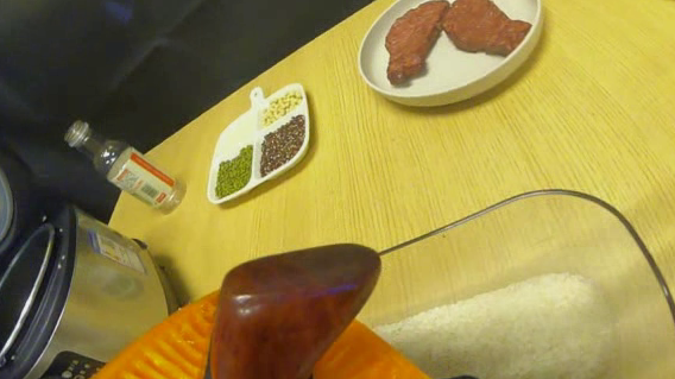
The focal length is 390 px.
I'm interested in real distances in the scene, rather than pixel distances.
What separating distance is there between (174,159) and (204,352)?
60.8cm

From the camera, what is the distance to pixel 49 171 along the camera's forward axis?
2.120 ft

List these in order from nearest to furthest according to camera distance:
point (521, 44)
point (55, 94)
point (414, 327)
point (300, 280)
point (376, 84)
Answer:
point (300, 280) < point (414, 327) < point (521, 44) < point (376, 84) < point (55, 94)

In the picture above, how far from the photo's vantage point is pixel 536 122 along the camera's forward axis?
0.271m

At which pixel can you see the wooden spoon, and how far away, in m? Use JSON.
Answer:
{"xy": [282, 327], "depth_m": 0.071}

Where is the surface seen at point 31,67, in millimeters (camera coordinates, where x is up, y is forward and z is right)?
(251, 517, -585)

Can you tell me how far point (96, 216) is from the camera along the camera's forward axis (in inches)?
28.72

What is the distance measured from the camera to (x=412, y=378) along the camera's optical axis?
9.4 cm

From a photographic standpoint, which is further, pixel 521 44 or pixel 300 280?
pixel 521 44

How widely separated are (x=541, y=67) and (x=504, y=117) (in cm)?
6.8

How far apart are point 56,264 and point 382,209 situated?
0.270m

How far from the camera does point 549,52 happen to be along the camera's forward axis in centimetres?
29.0

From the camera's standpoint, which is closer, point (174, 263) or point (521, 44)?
point (521, 44)

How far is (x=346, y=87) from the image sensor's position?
452 mm

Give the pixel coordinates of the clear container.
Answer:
[542,313]

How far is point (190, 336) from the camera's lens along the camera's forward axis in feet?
0.346

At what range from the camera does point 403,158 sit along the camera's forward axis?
0.338 meters

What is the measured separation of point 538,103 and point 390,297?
20.6 cm

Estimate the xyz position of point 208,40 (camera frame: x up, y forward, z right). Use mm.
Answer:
(291, 582, -219)
